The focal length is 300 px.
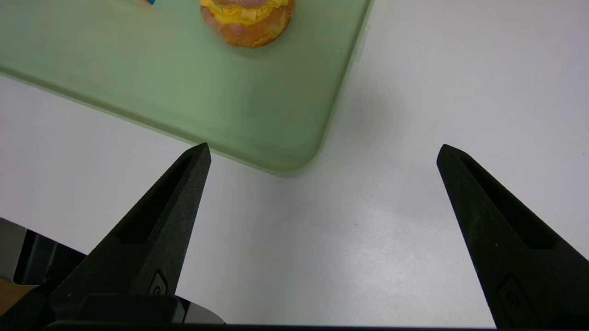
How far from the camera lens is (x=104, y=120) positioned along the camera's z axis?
0.925ft

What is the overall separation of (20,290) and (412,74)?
1.960 feet

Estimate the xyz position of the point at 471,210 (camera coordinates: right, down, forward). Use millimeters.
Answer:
(56, 14, 94)

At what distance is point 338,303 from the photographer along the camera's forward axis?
25.8 cm

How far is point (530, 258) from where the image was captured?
0.07m

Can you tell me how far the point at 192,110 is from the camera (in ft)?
0.88

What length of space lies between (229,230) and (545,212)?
0.26m

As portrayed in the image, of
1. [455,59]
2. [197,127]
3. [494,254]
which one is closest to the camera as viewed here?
[494,254]

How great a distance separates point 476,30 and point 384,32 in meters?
0.07

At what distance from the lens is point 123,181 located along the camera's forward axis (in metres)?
0.28

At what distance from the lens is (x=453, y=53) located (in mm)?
235

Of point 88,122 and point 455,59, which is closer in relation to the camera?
point 455,59

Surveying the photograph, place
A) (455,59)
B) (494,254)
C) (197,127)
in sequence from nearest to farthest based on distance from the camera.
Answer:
1. (494,254)
2. (455,59)
3. (197,127)

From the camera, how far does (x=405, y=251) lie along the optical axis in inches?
9.77

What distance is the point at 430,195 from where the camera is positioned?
0.798 feet

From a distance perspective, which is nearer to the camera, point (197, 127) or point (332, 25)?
point (332, 25)

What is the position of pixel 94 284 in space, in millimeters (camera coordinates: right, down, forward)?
(-42, 24, 62)

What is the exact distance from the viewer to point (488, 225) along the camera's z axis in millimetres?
85

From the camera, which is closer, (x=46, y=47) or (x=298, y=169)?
(x=298, y=169)

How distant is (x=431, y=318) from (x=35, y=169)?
397 mm

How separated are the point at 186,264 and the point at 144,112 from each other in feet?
0.48

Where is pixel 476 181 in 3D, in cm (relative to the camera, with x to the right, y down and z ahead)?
(5.7, 0.4, 9.5)

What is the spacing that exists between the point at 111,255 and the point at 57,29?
0.32m
